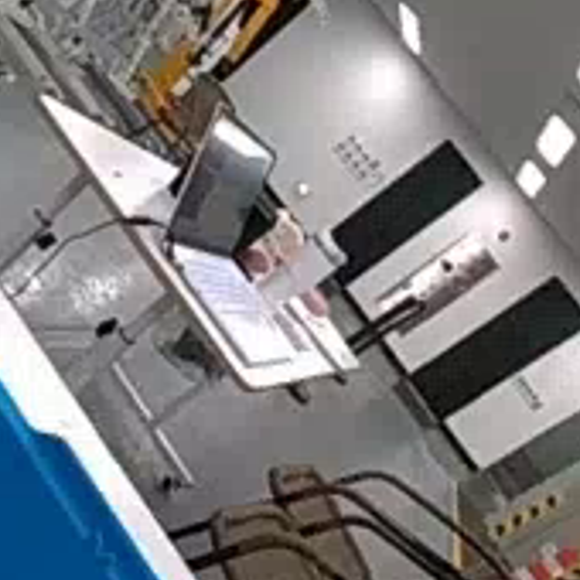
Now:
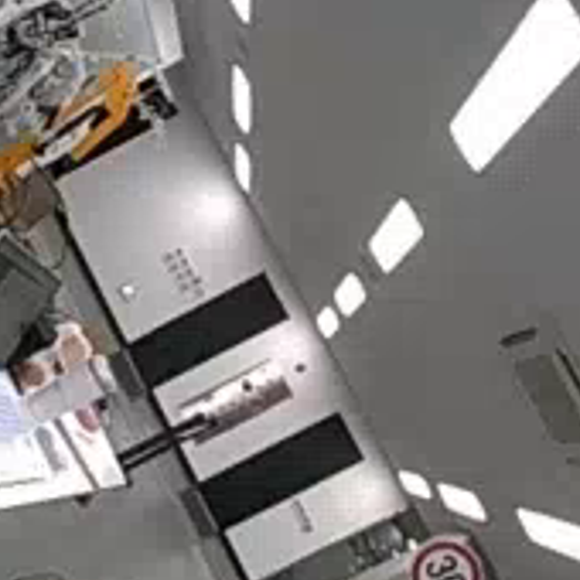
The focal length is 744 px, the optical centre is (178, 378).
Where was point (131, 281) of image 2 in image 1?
[304, 179]
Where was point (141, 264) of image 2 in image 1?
[313, 159]
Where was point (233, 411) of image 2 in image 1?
[435, 294]
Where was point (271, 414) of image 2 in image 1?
[478, 291]
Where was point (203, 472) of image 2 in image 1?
[412, 363]
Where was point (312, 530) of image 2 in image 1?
[542, 407]
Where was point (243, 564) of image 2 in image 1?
[469, 452]
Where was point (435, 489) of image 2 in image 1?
out of view
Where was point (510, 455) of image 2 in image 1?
out of view
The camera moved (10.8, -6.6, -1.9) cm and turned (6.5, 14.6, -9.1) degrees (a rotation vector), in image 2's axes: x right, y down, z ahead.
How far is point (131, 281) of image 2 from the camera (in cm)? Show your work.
Same point in image 1: (304, 179)
Lens distortion: small
Corrected for the turn = (304, 179) rotated by (-6.5, -14.6, 9.1) degrees = (135, 276)
Shift in y = 276 − 281 = -5 px, too small to triangulate
Estimated depth ≈ 846.0 cm
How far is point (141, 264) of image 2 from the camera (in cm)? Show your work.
Same point in image 1: (313, 159)
Lens distortion: small
Corrected for the turn = (313, 159) rotated by (-6.5, -14.6, 9.1) degrees = (146, 259)
Shift in x = 146 − 141 = 5 px, too small to triangulate
Estimated depth ≈ 842.9 cm
